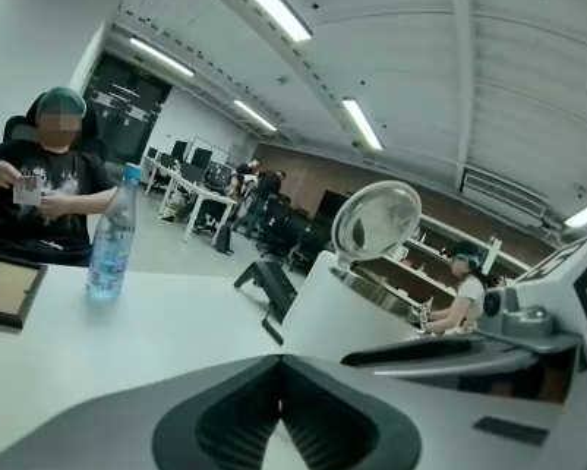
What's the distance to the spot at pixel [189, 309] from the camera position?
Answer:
About 15.7 inches.
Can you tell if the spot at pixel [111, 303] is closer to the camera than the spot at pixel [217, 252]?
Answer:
Yes.
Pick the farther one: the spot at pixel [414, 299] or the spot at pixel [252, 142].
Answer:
The spot at pixel [252, 142].
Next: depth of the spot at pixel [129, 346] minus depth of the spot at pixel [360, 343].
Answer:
About 1.5 inches.
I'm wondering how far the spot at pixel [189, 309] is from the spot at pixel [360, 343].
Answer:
About 13.4 inches.
